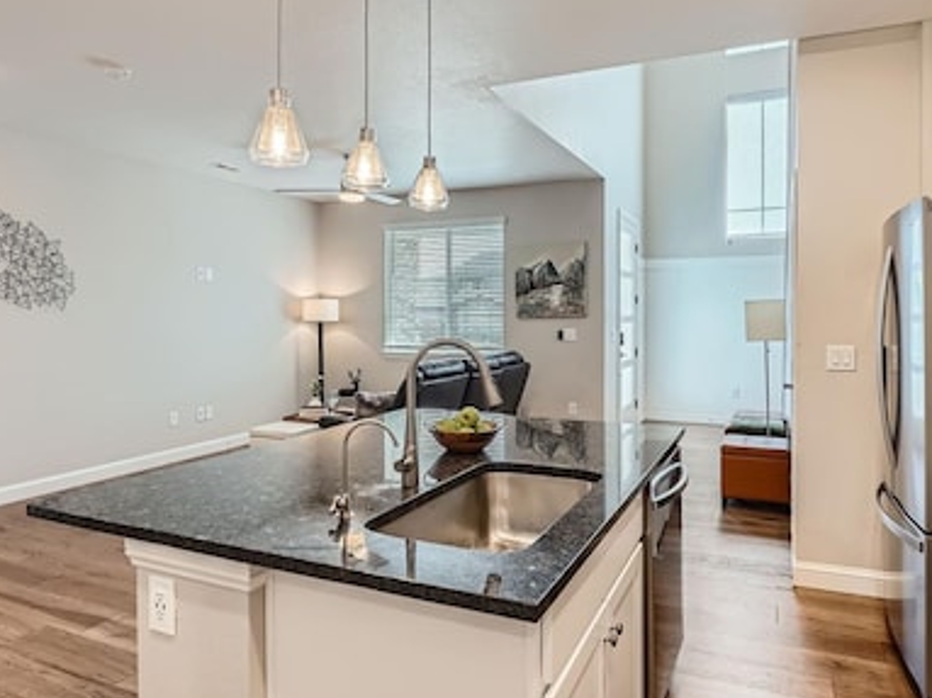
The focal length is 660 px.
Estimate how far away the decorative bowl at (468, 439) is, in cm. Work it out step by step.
Opposite edges: (430, 432), (497, 431)
Real span: about 21.3 cm
Span in the image = sqrt((497 - 430)^2 + (432 - 431)^2) = 67 px
Distance from the camera = focal length * real span / span in the image = 660 * 21.3 / 67 = 209.8 cm
